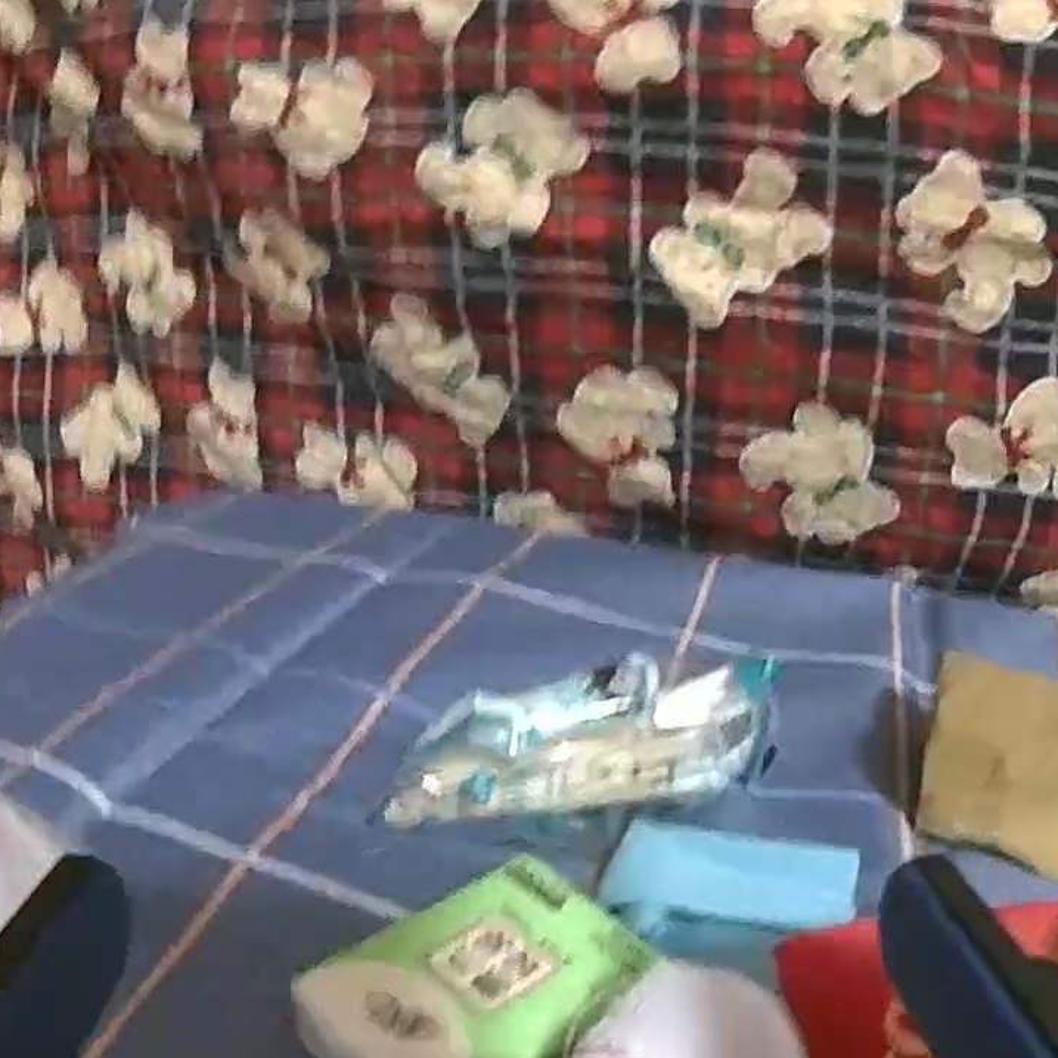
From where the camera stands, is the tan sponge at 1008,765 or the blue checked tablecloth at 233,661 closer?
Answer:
The tan sponge.
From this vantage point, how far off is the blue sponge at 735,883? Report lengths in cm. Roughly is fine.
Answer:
21 cm.
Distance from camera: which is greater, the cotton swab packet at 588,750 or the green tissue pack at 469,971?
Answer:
The cotton swab packet.
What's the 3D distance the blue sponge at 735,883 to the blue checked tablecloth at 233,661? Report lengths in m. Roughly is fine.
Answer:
0.21 m.
